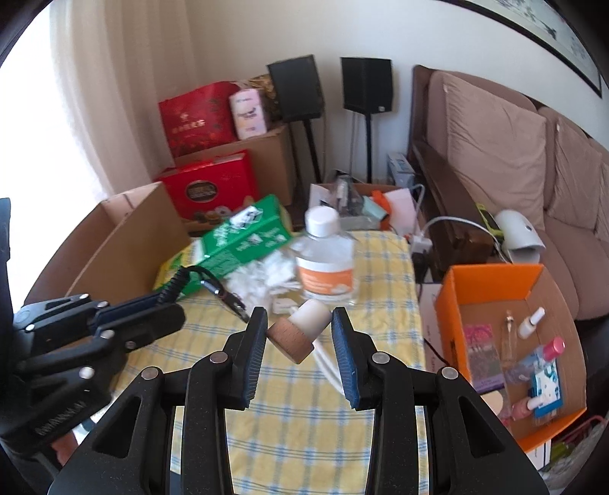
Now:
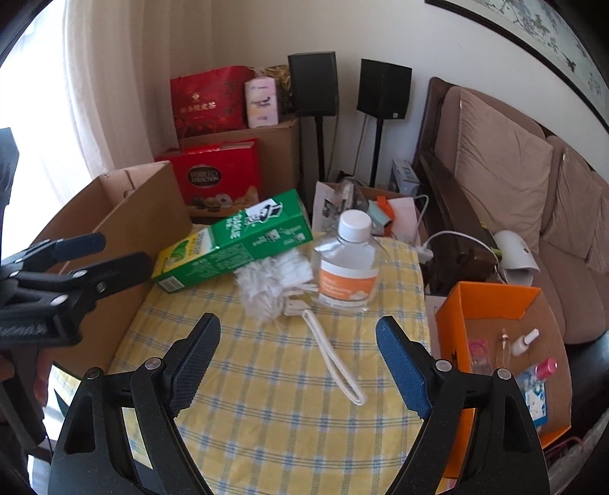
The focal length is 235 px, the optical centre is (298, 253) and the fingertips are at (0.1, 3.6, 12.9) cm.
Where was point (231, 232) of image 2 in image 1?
[218, 241]
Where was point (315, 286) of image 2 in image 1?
[298, 284]
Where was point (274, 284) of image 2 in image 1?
[259, 285]
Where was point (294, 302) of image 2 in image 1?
[281, 300]
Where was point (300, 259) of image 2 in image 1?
[282, 259]
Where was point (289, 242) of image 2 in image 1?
[270, 244]
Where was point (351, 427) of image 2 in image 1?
[341, 418]
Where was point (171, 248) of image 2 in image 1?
[170, 261]
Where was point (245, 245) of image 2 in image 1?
[231, 251]
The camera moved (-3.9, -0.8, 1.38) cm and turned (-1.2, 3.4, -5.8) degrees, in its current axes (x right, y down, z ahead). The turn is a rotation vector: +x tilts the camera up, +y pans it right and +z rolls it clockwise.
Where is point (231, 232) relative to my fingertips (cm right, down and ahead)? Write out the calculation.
In image 1: (218, 241)
Lens distortion: too large to triangulate
Estimated depth ≈ 27.6 cm
Right of the camera = (x − centre x) × depth / focal length = (231 − 298) × 27.6 / 235 = -7.9 cm
Down from the camera = (y − centre y) × depth / focal length = (232 − 253) × 27.6 / 235 = -2.5 cm
From the fingertips = (right, down, depth) − fingertips = (-7.9, -2.5, 27.6) − (0.1, 3.6, 12.9) = (-8.0, -6.1, 14.7) cm
Between the fingers? no
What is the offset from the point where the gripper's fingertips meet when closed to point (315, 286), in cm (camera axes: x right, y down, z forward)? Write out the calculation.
In image 1: (298, 284)
Lens distortion: small
Without the rotation = (298, 284) rotated by (1.2, -3.4, 5.8) degrees = (281, 278)
Shift in x = 281 − 315 = -34 px
Pixels from centre = 281 − 298 = -17 px
Depth = (focal length × move right − pixels from centre × move ahead) / shift = (235 × (-3.9) − (-17) × 1.38) / (-34) = (-916.5 − (-23.46)) / (-34) = -893.04 / (-34) = 26.3 cm
Right of the camera = (x − centre x) × depth / focal length = (315 − 298) × 26.3 / 235 = 1.9 cm
Down from the camera = (y − centre y) × depth / focal length = (286 − 253) × 26.3 / 235 = 3.7 cm
From the fingertips = (right, down, depth) − fingertips = (1.9, 3.7, 26.3) − (0.1, 3.6, 12.9) = (1.8, 0.1, 13.4) cm
Between the fingers? no
